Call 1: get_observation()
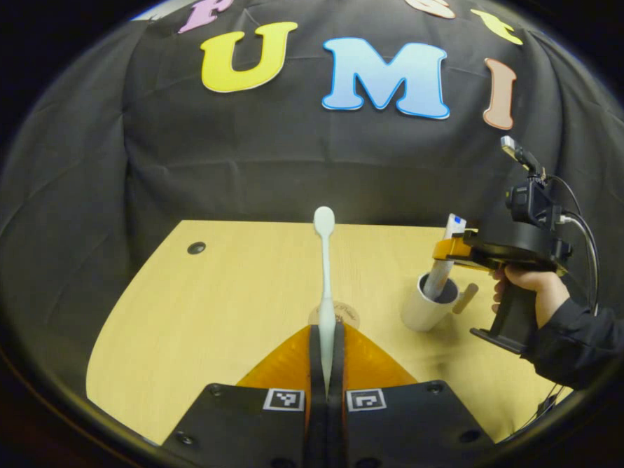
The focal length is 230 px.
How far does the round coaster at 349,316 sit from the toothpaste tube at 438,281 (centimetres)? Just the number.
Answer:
19.0
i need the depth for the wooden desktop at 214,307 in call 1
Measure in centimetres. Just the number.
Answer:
42.3
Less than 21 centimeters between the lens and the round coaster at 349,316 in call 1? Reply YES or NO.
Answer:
NO
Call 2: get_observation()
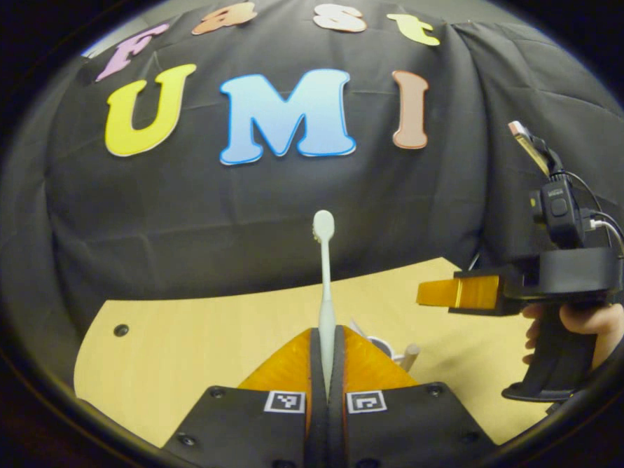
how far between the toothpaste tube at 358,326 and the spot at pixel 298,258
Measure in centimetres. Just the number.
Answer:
39.0
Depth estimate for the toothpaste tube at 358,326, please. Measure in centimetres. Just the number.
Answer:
47.7
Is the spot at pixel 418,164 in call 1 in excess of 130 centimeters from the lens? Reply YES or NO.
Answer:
NO
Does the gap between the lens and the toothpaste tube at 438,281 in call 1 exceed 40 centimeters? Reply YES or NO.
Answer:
NO
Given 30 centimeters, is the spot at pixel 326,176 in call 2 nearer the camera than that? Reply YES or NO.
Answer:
NO
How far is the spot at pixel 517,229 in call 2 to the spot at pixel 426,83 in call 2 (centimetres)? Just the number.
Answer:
77.3
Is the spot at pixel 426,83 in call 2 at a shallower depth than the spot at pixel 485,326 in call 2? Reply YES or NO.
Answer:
NO
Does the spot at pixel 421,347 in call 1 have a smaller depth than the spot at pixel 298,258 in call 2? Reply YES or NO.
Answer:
YES
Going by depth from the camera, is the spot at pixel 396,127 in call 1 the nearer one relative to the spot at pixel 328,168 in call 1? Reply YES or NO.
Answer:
YES
